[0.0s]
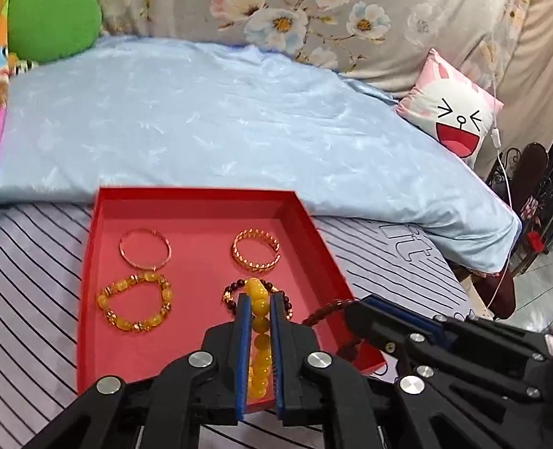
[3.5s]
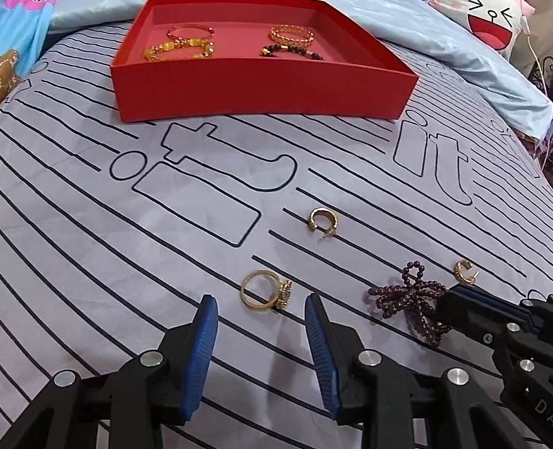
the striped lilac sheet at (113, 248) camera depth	141 mm.
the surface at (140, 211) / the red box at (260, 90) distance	119 mm.
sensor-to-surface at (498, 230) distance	203 mm.
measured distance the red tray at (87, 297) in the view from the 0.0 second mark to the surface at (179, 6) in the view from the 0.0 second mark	956 mm.
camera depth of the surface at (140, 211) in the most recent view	157 mm.
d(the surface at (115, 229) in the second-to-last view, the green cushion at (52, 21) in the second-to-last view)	725 mm.
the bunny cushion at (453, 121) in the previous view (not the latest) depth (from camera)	915 mm.
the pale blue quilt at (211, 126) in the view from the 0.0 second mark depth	478 mm.
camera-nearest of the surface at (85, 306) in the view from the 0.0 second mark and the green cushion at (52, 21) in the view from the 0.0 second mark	The surface at (85, 306) in the view from the 0.0 second mark.
